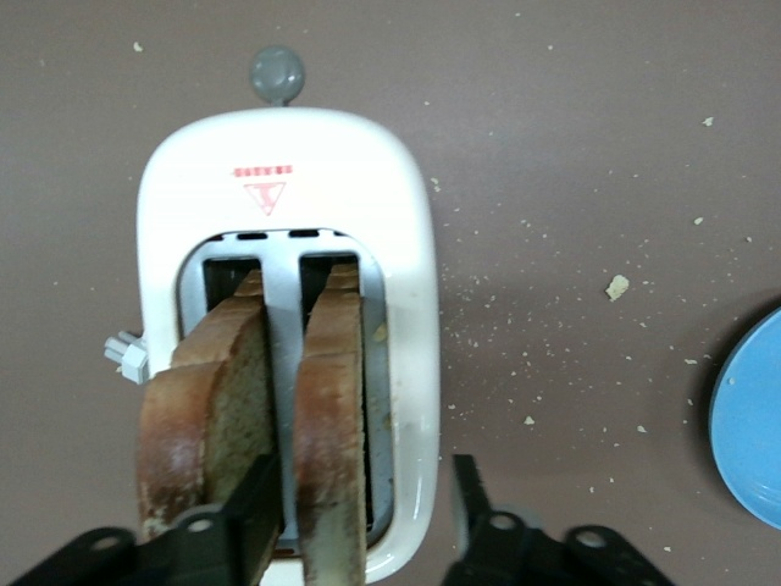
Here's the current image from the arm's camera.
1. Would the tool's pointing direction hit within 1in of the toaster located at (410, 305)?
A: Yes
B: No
B
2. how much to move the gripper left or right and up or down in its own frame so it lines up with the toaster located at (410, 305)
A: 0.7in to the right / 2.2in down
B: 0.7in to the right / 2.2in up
B
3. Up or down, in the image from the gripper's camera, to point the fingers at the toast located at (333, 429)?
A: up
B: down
A
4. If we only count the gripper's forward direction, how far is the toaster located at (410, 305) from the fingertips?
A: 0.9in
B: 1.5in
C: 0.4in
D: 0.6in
B
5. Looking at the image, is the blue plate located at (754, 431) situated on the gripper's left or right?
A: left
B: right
B
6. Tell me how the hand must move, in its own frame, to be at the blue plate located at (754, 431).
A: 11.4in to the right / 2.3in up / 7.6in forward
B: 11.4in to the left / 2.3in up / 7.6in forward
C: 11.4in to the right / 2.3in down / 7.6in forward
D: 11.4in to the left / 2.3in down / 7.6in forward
C
